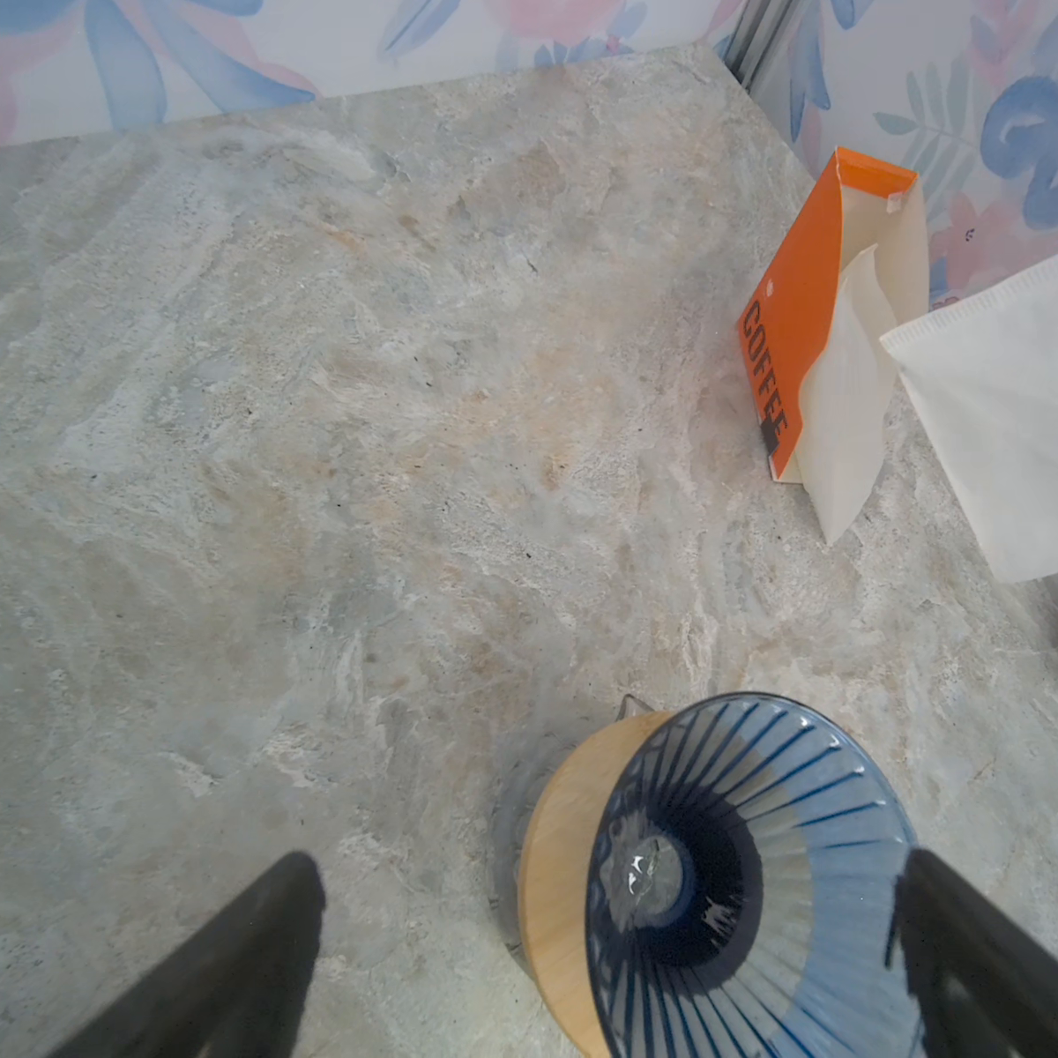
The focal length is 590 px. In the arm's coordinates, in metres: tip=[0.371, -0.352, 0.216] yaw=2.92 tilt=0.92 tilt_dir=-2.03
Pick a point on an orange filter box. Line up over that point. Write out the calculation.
Orange filter box: at (776, 320)
Spot straight below the gripper: (472, 847)
Offset right in the image: about 0.166 m
Offset up in the image: about 0.290 m
Image right, in the arm's axes = (cos(yaw), sin(yaw)) = (cos(2.92), sin(2.92)) = (-0.976, 0.220)
Image up, in the arm's axes = (-sin(yaw), cos(yaw)) = (-0.220, -0.976)
Move = offset right * image right + offset up * image up = 0.166 * (-0.976, 0.220) + 0.290 * (-0.220, -0.976) = (-0.226, -0.247) m
Target = tip + move = (0.371, -0.352) + (-0.226, -0.247) = (0.145, -0.599) m
Distance to move = sqrt((-0.226)^2 + (-0.247)^2) = 0.335 m
Lined up before moving (within 0.02 m)? 0.335 >= 0.02, so no
